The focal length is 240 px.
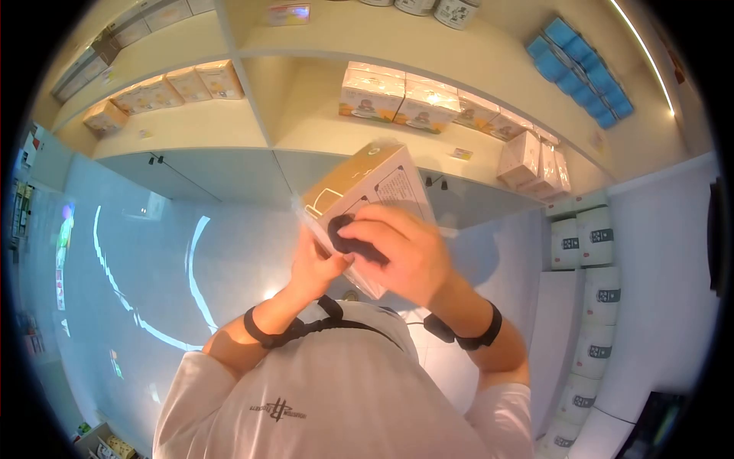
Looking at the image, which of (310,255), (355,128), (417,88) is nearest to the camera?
(310,255)

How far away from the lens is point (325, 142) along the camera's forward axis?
674 millimetres

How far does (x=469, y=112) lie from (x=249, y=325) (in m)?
0.830

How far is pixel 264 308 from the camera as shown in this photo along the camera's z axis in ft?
1.063

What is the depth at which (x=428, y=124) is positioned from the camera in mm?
658

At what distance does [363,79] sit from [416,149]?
0.275m

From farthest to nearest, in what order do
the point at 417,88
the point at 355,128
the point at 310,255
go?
the point at 355,128 > the point at 417,88 > the point at 310,255

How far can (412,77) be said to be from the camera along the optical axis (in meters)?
0.551

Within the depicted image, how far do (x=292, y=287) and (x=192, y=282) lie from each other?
7.021ft

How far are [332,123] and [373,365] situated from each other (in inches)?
25.97

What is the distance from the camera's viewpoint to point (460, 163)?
70.6 cm

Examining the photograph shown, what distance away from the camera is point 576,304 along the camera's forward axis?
1.183 meters

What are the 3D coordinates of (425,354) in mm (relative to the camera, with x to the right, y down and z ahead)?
(417, 839, 1519)

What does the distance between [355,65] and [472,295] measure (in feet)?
2.068

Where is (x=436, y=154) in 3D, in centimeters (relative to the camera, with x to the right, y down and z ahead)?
(21.8, -26.4, 69.3)

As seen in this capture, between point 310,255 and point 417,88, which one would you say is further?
point 417,88

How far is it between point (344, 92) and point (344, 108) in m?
0.076

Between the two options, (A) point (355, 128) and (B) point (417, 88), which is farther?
(A) point (355, 128)

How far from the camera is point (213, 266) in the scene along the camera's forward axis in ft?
4.994

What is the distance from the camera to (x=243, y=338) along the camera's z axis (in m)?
0.312

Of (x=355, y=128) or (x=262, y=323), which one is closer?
(x=262, y=323)

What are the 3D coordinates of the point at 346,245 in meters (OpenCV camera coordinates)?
(-0.022, 0.008, 0.242)

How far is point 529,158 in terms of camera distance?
597mm
